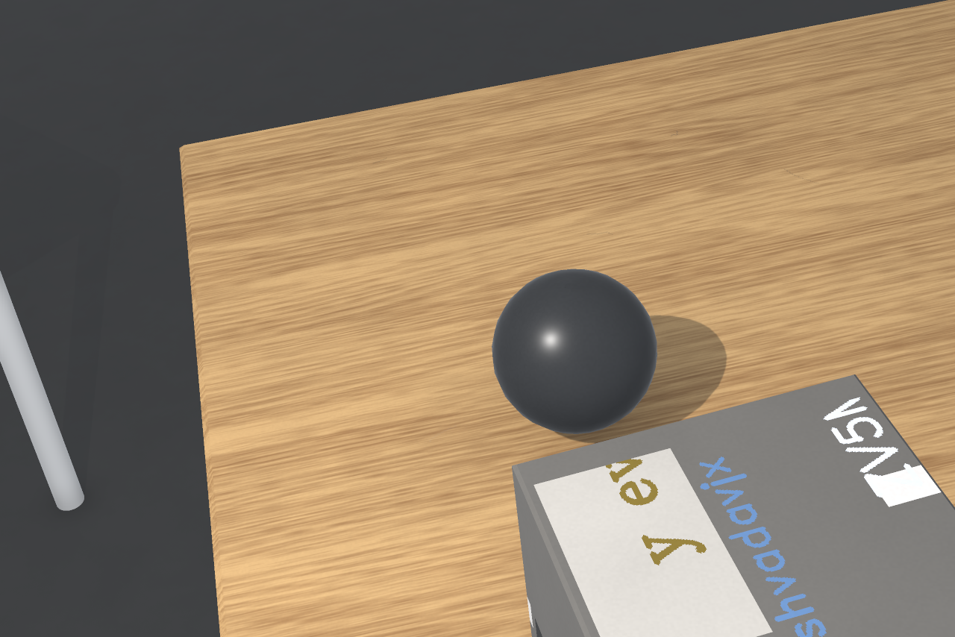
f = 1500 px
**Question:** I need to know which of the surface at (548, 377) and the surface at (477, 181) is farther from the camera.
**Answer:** the surface at (477, 181)

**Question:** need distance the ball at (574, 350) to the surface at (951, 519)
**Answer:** 0.125 metres

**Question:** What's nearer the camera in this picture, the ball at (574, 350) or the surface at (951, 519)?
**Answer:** the surface at (951, 519)

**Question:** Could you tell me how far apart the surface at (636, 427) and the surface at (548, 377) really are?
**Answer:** 0.038 metres

